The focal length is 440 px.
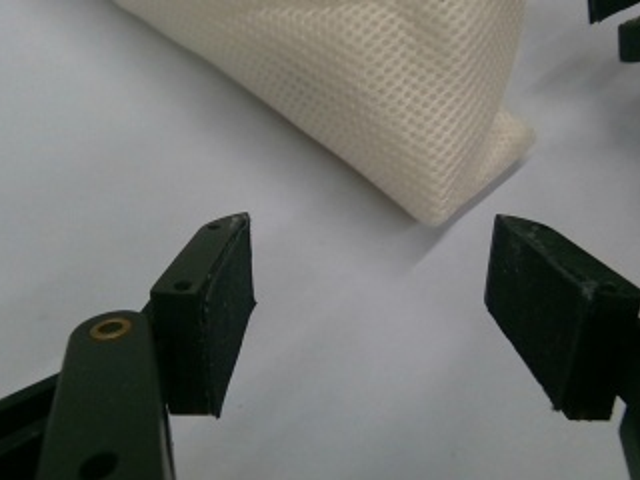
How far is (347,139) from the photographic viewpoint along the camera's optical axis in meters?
0.200

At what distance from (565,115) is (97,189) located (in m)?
0.271

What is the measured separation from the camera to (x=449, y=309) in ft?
0.654

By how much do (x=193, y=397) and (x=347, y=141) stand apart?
14.8cm

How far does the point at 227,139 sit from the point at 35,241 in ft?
0.317

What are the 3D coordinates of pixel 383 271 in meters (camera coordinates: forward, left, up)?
(0.202, -0.029, -0.014)

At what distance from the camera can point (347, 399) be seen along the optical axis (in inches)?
6.89

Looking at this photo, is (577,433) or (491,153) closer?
(577,433)

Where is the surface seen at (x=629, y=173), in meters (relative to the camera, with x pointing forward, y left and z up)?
(0.256, -0.186, 0.040)

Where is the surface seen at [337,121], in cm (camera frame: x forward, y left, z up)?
(19.8, -0.8, 5.4)

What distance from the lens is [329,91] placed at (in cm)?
19.2

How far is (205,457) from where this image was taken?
0.521 ft

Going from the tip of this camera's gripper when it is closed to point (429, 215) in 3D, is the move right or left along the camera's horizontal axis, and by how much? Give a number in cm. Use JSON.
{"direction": "right", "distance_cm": 3.8}

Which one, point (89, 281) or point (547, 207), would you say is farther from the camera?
point (547, 207)

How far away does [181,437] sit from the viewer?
0.160m

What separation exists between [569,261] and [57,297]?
0.180 meters

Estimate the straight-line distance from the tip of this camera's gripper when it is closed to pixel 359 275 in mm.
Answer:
90

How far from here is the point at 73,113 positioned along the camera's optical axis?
8.42 inches

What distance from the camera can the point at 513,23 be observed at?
193mm

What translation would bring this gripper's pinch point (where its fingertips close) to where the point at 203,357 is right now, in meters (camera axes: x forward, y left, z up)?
(-0.037, 0.032, -0.018)

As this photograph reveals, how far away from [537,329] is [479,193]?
159 millimetres

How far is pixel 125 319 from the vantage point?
0.074m

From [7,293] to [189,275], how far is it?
5.45 inches

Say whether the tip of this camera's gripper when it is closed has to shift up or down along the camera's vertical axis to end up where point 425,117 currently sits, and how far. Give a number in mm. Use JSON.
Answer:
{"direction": "up", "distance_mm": 55}

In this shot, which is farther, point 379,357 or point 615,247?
point 615,247
